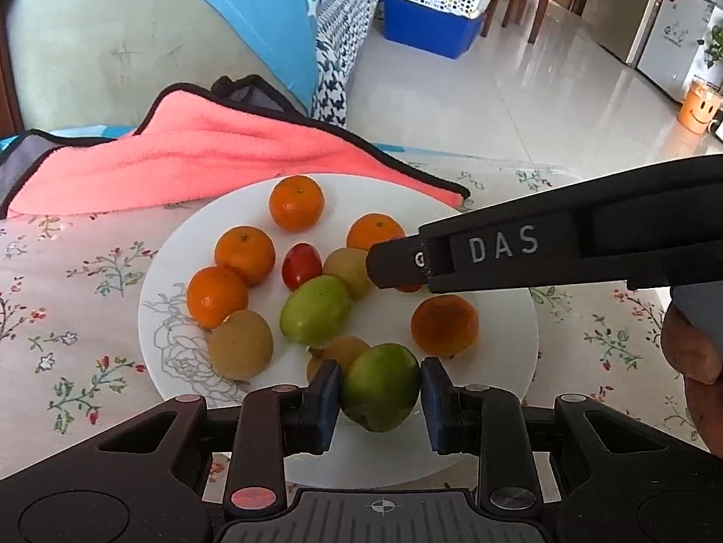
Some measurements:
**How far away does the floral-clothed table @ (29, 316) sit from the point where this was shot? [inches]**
7.3 inches.

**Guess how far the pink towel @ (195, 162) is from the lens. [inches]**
11.0 inches.

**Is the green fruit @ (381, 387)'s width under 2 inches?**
Yes.

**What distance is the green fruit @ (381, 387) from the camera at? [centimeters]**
13.6 centimeters.

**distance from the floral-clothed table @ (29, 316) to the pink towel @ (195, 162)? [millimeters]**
152 millimeters.

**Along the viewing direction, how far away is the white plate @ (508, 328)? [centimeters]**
22.6 centimeters.

